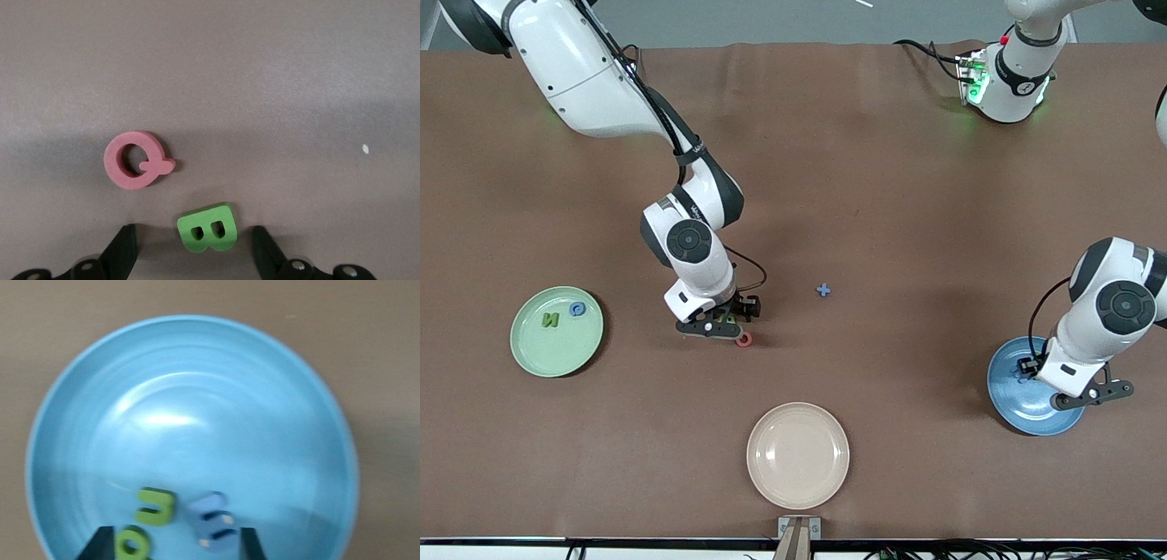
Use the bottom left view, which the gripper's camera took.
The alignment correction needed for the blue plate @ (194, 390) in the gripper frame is nine millimetres right and eighty-two millimetres up.
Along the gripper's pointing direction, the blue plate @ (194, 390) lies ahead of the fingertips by fifty-six millimetres.
